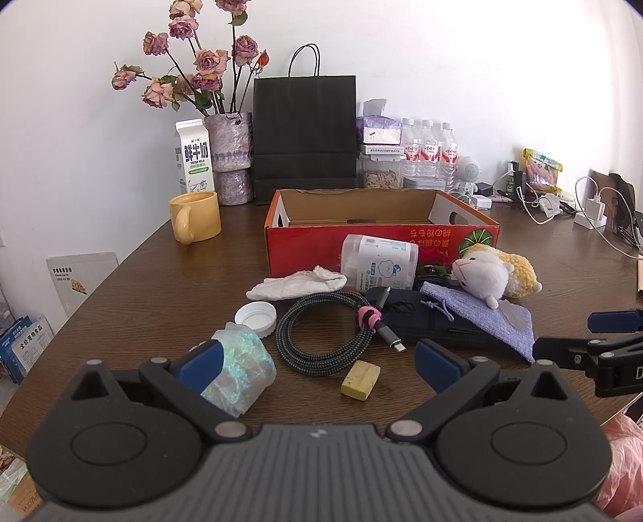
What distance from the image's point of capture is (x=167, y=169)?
782 millimetres

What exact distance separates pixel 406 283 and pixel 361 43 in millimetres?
726

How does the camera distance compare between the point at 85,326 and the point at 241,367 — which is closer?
the point at 241,367

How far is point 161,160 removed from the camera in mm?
767

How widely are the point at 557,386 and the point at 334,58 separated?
86.5 centimetres

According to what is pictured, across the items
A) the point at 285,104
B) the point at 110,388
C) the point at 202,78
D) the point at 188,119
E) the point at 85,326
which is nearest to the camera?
the point at 110,388

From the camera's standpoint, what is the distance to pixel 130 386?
7.8 centimetres

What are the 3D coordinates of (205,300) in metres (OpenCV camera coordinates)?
(-0.138, 0.039, 0.346)

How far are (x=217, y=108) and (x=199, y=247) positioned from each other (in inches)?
14.97

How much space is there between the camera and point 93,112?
663 mm

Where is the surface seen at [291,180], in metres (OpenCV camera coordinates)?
(-0.069, -0.217, 0.721)

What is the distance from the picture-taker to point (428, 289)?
0.854ft

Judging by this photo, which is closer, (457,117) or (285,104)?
(285,104)

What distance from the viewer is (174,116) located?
713 millimetres

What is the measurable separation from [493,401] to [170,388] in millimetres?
101

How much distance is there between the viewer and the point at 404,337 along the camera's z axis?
26.2 cm

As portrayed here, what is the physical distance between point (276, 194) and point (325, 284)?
0.265m

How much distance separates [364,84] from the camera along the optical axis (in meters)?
0.714

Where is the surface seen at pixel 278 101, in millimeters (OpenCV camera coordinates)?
(-100, -403, 641)

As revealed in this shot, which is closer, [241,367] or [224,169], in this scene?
[241,367]

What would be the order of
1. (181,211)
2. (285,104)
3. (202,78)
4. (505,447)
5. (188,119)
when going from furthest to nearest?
(188,119) > (285,104) > (202,78) > (181,211) > (505,447)

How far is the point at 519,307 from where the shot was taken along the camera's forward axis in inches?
11.57

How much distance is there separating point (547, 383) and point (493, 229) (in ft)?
1.181
